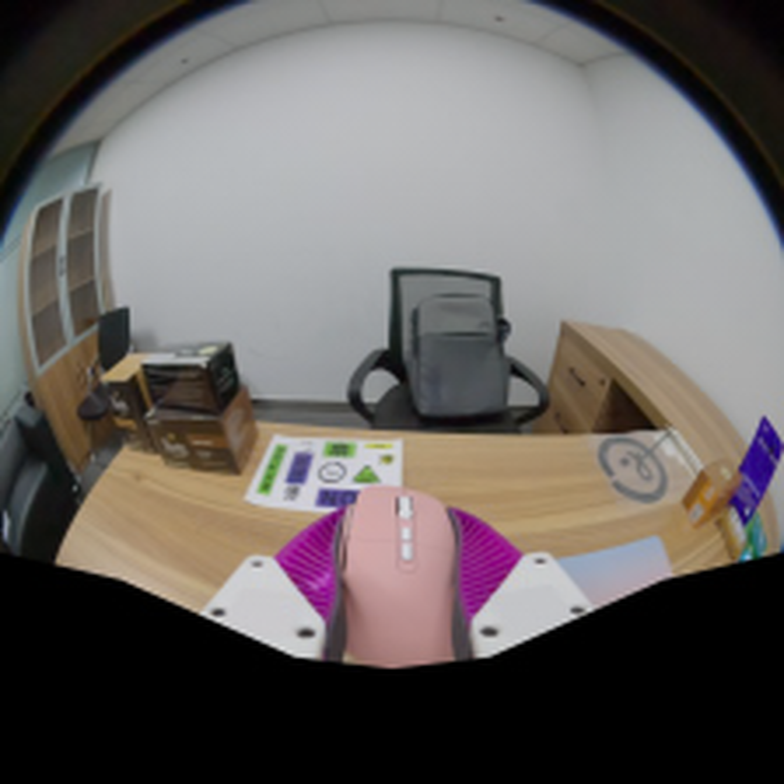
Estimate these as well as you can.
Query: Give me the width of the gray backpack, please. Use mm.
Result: Approx. 320 mm.
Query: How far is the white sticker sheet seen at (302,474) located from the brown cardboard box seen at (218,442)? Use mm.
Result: Approx. 123 mm.
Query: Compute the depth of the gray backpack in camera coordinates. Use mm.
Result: Approx. 977 mm.
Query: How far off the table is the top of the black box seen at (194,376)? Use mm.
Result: Approx. 172 mm.
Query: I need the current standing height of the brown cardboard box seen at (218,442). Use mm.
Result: Approx. 96 mm.
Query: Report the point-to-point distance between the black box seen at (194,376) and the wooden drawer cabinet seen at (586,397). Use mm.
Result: Approx. 1107 mm.
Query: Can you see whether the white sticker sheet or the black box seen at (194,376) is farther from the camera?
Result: The white sticker sheet.
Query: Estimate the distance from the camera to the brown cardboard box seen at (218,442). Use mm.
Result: Approx. 354 mm.
